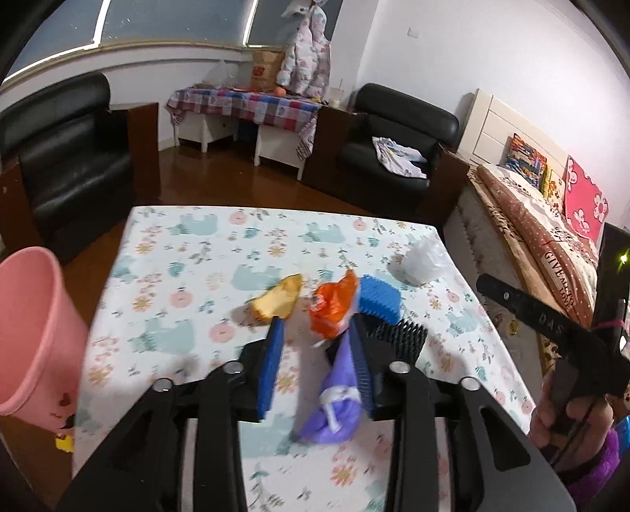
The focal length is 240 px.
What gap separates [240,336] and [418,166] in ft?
4.701

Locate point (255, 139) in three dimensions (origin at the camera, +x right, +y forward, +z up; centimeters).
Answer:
(-56.1, 198.3, 110.3)

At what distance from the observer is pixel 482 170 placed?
1.108 metres

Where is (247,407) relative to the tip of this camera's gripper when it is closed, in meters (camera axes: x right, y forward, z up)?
(-0.021, -0.067, -0.011)

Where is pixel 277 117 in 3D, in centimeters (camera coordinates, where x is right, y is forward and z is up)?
(-25.1, 133.9, 90.4)

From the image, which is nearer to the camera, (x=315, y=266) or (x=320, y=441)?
(x=320, y=441)

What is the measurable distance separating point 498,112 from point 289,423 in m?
2.130

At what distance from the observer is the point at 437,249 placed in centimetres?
30.2

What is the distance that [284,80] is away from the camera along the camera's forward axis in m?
1.373

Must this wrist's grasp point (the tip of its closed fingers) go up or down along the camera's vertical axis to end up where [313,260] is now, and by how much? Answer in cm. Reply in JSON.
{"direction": "up", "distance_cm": 3.4}

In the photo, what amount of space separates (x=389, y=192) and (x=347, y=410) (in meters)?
1.281

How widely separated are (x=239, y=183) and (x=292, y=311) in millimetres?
1380

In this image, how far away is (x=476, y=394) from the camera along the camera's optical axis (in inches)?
2.24

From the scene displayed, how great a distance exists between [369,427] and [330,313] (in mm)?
109

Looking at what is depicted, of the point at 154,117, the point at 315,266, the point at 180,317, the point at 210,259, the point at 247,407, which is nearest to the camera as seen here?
the point at 247,407

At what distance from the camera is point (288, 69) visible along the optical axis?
130.9cm

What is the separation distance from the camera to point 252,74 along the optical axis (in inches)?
57.20

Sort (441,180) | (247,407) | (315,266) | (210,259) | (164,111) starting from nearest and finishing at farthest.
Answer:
(247,407)
(210,259)
(315,266)
(441,180)
(164,111)

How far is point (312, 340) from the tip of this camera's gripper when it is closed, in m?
0.106

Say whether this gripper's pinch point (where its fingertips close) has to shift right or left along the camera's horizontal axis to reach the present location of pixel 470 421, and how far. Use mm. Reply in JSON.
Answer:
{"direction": "right", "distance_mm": 44}

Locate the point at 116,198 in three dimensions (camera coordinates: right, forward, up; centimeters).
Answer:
(-92.3, 81.1, 28.3)

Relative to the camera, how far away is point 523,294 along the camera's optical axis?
0.134 meters

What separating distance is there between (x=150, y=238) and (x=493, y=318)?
2.680 feet

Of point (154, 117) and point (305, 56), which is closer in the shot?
point (154, 117)

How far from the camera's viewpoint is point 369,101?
1512 millimetres

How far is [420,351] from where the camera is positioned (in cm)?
21.7

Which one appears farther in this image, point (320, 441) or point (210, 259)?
point (210, 259)
